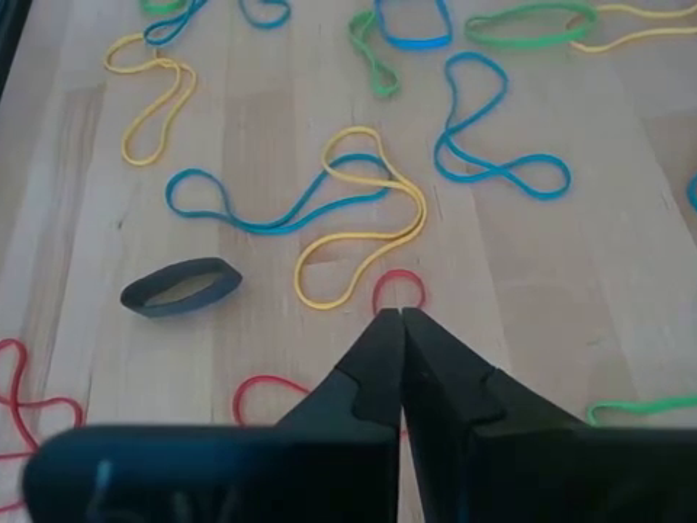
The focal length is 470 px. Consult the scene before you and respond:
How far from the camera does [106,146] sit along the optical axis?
1.030 ft

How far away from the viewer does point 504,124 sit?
0.263 metres

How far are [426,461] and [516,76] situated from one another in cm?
25.6

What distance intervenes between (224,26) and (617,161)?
27.9 centimetres

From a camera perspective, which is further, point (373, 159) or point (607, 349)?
point (373, 159)

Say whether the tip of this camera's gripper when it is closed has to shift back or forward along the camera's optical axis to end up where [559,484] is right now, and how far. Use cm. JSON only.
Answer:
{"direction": "back", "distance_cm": 6.9}

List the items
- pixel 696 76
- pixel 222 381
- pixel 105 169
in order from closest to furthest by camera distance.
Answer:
1. pixel 222 381
2. pixel 696 76
3. pixel 105 169

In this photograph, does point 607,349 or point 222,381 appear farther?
point 222,381

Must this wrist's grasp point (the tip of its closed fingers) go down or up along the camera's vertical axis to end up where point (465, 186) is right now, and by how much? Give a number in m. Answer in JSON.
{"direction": "up", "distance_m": 0.058}

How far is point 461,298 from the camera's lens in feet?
0.740

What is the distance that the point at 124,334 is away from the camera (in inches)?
9.89

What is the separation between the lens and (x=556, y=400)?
19.9cm

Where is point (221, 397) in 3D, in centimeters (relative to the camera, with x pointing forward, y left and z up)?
(22.7, 6.1, -6.5)

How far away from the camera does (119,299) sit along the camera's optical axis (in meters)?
0.261

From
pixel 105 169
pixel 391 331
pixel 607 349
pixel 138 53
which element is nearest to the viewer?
pixel 391 331

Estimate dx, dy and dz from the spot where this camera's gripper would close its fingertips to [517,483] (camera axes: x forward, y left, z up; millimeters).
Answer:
(-61, -6, -5)

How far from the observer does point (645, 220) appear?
8.85 inches

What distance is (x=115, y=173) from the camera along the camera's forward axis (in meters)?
0.302

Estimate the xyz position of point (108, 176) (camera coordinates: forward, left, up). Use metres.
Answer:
(0.302, 0.154, 0.055)

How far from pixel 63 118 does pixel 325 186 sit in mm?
211

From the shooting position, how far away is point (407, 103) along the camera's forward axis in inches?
11.08

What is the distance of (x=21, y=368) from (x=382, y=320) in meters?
0.246

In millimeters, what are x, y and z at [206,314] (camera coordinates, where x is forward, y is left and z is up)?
(248, 74, -28)

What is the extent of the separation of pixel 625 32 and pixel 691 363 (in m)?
0.195

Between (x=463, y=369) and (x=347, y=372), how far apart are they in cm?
1.9

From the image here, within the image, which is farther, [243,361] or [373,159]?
[373,159]

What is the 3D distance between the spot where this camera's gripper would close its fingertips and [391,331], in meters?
0.018
